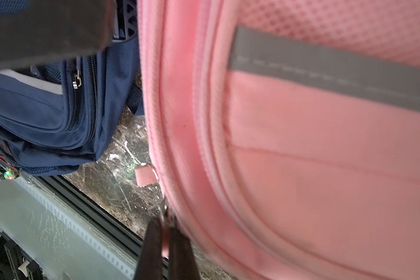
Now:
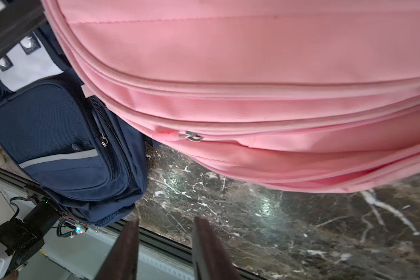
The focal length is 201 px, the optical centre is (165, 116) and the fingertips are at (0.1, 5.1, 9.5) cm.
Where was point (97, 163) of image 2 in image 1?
[56, 103]
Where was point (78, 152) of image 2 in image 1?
[36, 79]
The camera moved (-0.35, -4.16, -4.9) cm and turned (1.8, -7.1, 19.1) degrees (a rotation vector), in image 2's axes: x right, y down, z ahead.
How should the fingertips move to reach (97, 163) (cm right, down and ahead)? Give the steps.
Same point in image 1: (56, 103)
Lens distortion: small, but non-square pixels can throw off triangulation
Depth by eye: about 26.6 cm
Right of the camera: about -9.0 cm
Down from the camera: about 5.7 cm
From the fingertips = (right, down, depth) - fingertips = (-9.0, 5.7, 26.6) - (0.1, 5.1, 9.5) = (-9.1, 0.6, 17.1) cm
Between the fingers? no
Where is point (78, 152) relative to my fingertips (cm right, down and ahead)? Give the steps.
Same point in image 1: (36, 79)
Lens distortion: small, but non-square pixels can throw off triangulation
Depth by eye: about 27.4 cm
Right of the camera: about -11.8 cm
Down from the camera: about 4.6 cm
From the fingertips = (right, down, depth) - fingertips = (-11.8, 4.6, 27.4) - (0.1, 5.1, 9.5) = (-11.9, -0.5, 17.9) cm
Between the fingers? no
